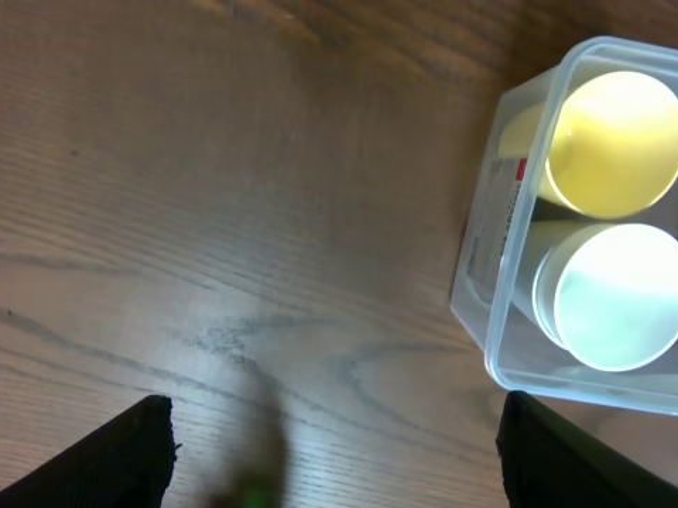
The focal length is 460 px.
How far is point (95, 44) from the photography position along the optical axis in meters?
0.28

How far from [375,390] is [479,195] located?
0.16 m

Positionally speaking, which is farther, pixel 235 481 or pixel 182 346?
pixel 235 481

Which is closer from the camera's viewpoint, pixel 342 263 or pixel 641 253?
pixel 641 253

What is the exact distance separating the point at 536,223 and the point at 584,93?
8.0 cm

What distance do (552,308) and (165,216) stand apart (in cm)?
24.5

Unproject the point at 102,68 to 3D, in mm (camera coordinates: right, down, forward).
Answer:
(-152, -119, 288)

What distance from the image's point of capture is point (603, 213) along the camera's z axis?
0.811 ft

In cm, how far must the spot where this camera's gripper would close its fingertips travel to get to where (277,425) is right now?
27.4

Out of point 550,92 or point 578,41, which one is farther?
point 578,41

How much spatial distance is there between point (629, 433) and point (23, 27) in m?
0.54

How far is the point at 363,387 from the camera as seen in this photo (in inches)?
13.75

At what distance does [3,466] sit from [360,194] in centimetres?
33.3

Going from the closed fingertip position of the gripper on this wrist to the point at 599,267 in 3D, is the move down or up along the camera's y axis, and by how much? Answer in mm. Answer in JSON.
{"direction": "up", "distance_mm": 27}

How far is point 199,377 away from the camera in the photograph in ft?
1.10

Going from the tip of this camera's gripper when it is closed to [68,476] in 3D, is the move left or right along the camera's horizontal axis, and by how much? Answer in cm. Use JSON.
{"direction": "left", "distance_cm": 3.4}

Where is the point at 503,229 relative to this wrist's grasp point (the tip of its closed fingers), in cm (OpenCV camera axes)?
(9.2, -4.7, 15.4)

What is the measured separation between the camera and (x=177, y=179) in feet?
1.00

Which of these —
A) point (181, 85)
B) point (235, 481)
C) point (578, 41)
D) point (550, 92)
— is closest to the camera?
point (550, 92)

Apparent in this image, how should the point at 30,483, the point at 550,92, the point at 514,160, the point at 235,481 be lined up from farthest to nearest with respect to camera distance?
the point at 235,481, the point at 514,160, the point at 550,92, the point at 30,483

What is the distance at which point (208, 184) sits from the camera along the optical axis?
1.013ft

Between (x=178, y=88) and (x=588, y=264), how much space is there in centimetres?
26.4

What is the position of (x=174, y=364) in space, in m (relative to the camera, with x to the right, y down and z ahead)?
(-0.120, 0.081, 0.331)

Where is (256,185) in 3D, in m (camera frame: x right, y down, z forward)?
(-0.057, -0.047, 0.312)

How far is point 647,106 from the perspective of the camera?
249 mm

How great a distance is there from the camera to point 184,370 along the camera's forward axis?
1.089ft

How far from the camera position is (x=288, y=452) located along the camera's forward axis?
0.35m
